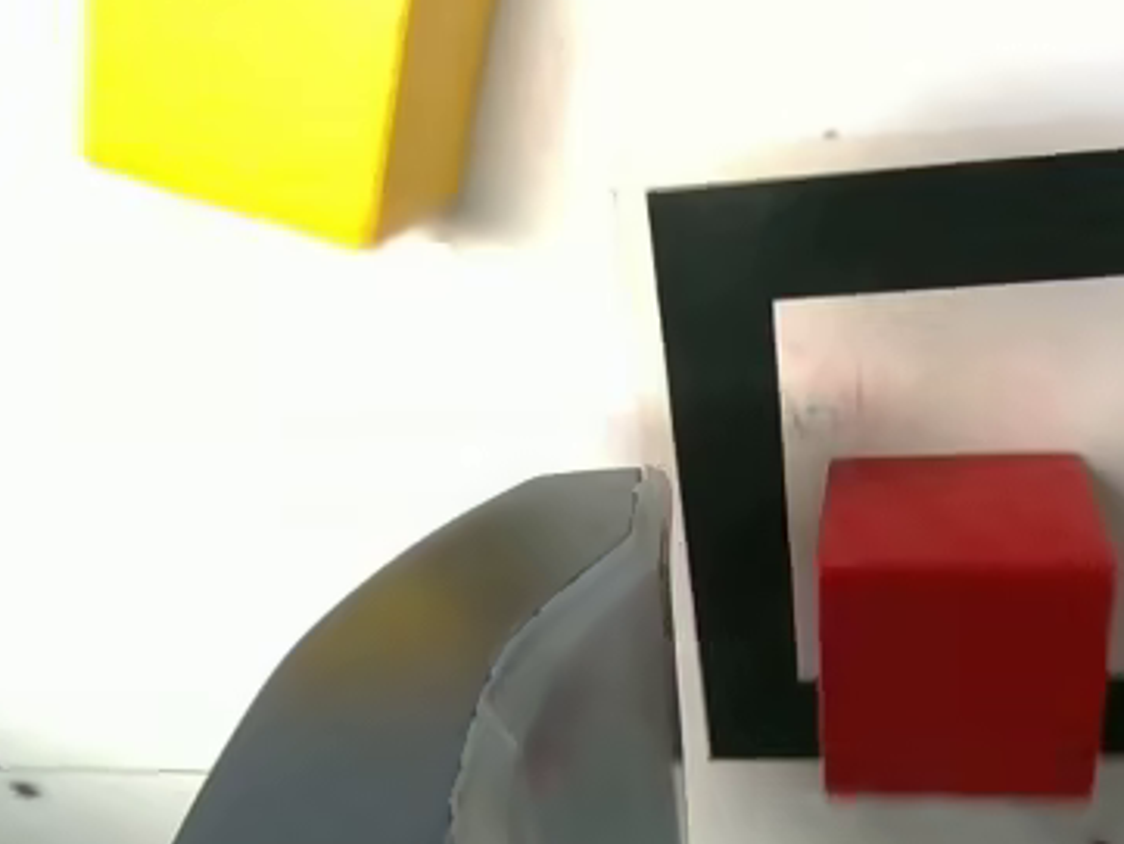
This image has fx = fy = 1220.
### If the goal is to get the red cube at pixel (963, 568) nearer the photo's vertical midline, should I tap its right or left side?
right

### An instruction says 'move ___ from the yellow block at pixel (288, 14) to reach the red cube at pixel (963, 568)' in the camera's view. Which word would make it wrong, left or right?
left

### Which side edge of the frame is the yellow block at pixel (288, 14) closest to: right or left?
left

